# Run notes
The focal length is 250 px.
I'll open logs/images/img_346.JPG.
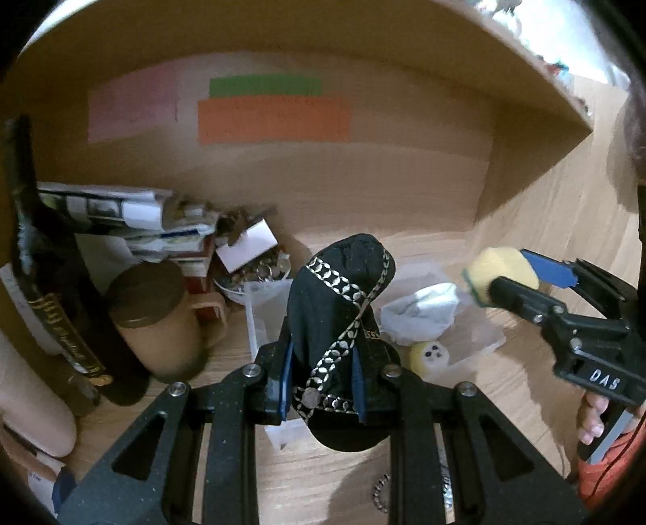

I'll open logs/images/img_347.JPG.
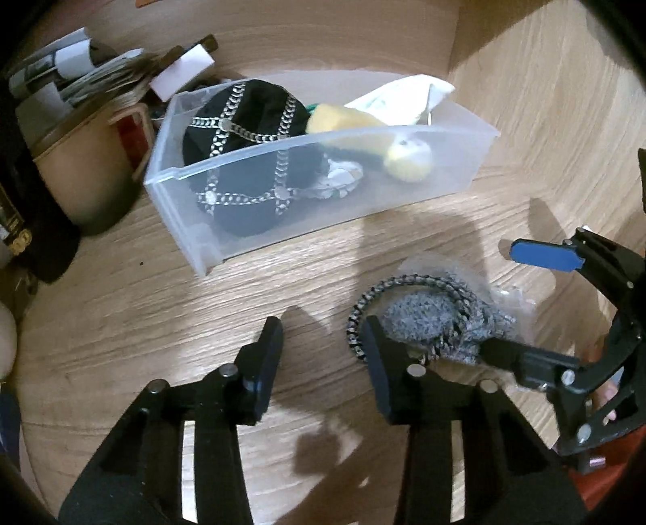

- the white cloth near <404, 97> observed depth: 178 mm
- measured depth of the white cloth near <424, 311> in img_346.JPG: 266 mm
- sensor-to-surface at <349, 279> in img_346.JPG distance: 106 mm
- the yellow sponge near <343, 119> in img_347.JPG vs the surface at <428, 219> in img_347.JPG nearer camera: The yellow sponge near <343, 119> in img_347.JPG
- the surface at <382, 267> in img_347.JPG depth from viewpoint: 157 mm
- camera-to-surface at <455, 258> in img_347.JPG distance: 164 mm
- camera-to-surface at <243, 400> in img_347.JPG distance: 68 mm
